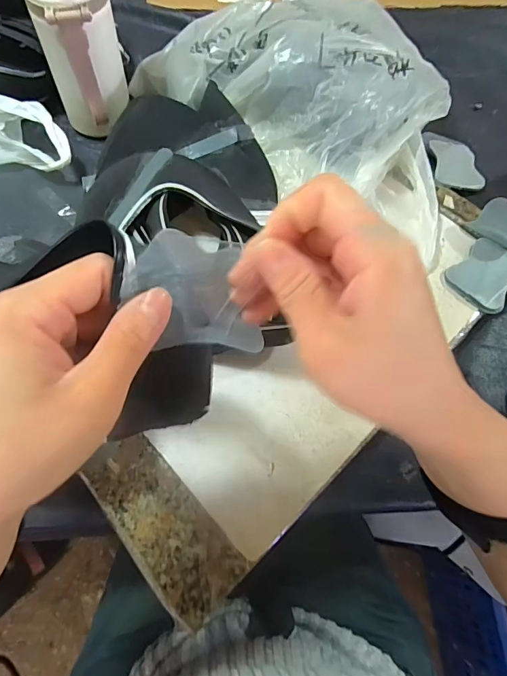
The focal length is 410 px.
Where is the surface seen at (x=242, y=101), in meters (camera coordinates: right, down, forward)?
(-0.014, -0.272, 0.450)

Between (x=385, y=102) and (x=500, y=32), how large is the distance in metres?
0.361

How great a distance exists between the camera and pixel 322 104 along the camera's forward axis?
1.348 feet

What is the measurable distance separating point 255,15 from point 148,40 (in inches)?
7.92

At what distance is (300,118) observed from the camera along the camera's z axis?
0.427 metres

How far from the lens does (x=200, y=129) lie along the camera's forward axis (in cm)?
41.9

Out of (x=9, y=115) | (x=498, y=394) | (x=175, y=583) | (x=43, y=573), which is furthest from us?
(x=43, y=573)

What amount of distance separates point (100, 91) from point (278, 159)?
0.215m

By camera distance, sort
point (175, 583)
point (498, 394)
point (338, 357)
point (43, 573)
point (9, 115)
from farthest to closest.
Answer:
point (43, 573) → point (9, 115) → point (498, 394) → point (175, 583) → point (338, 357)

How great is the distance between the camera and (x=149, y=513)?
32.4 centimetres

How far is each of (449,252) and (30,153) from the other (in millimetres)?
480

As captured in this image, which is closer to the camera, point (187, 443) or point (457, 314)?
point (187, 443)

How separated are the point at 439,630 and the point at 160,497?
869 millimetres

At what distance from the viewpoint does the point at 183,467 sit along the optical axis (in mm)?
337

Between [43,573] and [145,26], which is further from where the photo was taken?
[43,573]

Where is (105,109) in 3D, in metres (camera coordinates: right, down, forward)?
(-0.173, -0.267, 0.449)

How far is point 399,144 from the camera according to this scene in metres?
0.432

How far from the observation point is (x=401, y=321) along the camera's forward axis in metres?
0.164

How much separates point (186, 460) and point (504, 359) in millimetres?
321

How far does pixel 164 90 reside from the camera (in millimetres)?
458

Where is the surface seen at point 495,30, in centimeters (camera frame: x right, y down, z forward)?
(35.9, -45.9, 59.9)

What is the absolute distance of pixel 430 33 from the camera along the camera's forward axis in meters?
0.586
